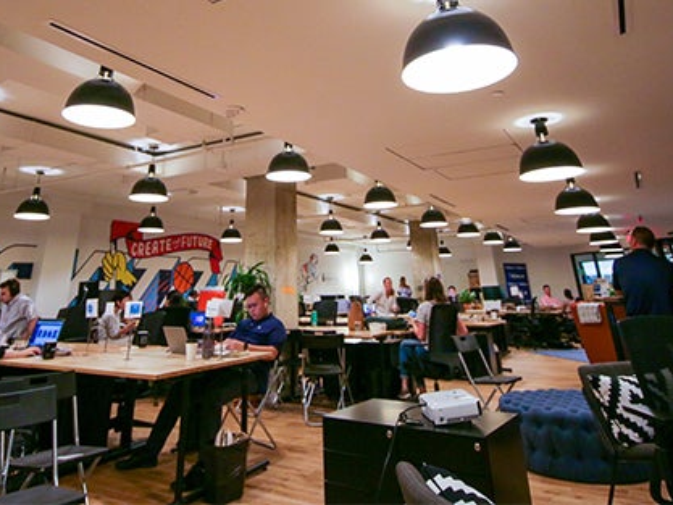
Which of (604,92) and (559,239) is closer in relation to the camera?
(604,92)

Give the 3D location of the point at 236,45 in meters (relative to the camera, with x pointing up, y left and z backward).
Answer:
(1.29, 0.64, -2.68)

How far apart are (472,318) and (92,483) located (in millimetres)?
6649

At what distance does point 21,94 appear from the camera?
4404 mm

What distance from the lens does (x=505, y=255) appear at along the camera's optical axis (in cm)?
1712

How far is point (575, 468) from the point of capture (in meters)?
3.20

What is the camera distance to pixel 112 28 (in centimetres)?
242

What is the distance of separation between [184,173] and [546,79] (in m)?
5.10

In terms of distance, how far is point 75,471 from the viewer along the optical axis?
3.30 metres

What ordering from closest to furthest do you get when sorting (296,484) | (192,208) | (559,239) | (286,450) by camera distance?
(296,484) → (286,450) → (192,208) → (559,239)

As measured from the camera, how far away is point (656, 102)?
12.6ft

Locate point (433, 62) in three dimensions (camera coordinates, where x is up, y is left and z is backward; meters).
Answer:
(0.81, -0.40, -1.88)

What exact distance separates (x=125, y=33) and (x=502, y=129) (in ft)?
11.3

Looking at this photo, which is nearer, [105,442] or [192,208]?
[105,442]

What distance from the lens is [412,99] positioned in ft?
11.7

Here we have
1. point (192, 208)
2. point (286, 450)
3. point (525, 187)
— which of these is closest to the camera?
point (286, 450)

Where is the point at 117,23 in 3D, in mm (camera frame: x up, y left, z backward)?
(1304, 1258, -2377)

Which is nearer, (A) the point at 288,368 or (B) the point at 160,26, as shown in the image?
(B) the point at 160,26

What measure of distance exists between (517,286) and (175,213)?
12427 mm

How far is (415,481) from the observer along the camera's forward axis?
79 cm

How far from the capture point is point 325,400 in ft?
19.2

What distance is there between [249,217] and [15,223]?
491 cm

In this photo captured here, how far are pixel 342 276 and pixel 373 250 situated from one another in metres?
2.18
